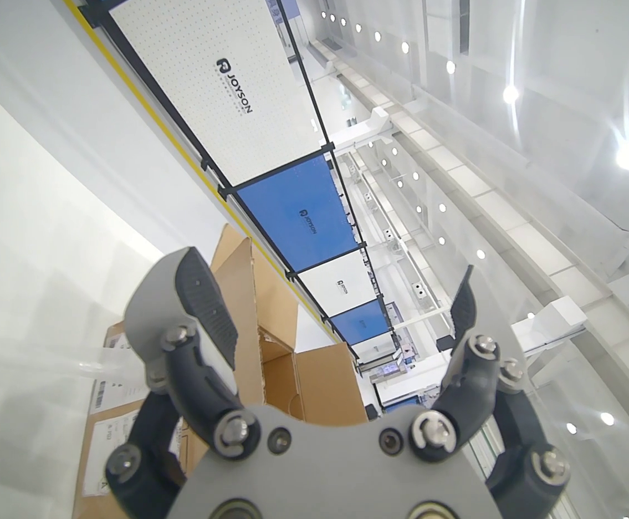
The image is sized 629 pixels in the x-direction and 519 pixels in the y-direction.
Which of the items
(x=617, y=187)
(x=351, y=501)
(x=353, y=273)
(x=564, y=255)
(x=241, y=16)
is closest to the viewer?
(x=351, y=501)

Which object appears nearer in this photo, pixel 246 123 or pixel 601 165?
pixel 246 123

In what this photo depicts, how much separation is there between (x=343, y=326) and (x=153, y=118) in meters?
4.26

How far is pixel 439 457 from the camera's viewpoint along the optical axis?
0.225 feet

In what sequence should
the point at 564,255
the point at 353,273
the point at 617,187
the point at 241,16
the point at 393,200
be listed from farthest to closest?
the point at 393,200 > the point at 564,255 > the point at 617,187 > the point at 353,273 > the point at 241,16

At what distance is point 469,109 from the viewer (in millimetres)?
8781

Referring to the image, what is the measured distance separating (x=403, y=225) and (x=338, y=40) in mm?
10037

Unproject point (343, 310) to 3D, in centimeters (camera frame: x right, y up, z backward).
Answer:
(51.8, -89.3, -466.9)

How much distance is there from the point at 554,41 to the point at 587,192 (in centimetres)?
404.3

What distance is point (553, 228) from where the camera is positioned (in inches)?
295.50

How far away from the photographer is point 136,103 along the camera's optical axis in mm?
1820

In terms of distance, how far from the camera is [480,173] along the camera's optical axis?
30.554 ft

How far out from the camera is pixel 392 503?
0.212 feet

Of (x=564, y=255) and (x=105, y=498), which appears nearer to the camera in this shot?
(x=105, y=498)

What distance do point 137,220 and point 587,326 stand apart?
9.22 meters

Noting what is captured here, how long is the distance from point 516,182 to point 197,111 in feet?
32.37

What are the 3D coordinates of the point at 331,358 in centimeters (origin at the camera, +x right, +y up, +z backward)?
(3.8, -22.3, -59.8)

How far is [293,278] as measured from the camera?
12.490ft

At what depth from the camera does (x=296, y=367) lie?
1.918 feet

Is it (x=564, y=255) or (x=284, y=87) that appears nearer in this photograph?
(x=284, y=87)

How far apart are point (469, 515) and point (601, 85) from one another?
9279mm

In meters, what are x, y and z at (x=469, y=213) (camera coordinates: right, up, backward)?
(5.822, 1.739, -9.447)

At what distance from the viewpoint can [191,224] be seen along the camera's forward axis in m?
1.98
